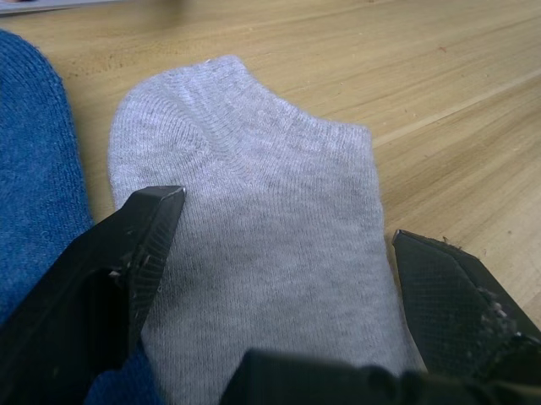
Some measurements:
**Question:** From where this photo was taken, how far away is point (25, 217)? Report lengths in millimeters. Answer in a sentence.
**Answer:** The range from the camera to point (25, 217) is 89 mm.

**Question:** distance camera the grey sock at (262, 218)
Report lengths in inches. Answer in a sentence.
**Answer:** In this image, the depth of the grey sock at (262, 218) is roughly 3.9 in.

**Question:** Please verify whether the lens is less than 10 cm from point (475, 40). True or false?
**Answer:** False

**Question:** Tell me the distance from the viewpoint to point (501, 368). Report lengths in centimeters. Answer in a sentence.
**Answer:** Point (501, 368) appears at a camera distance of 6.0 cm.

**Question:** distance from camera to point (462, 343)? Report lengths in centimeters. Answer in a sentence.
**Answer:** From the viewpoint of this photo, point (462, 343) is 6.8 cm away.

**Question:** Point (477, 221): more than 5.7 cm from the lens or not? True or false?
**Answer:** True

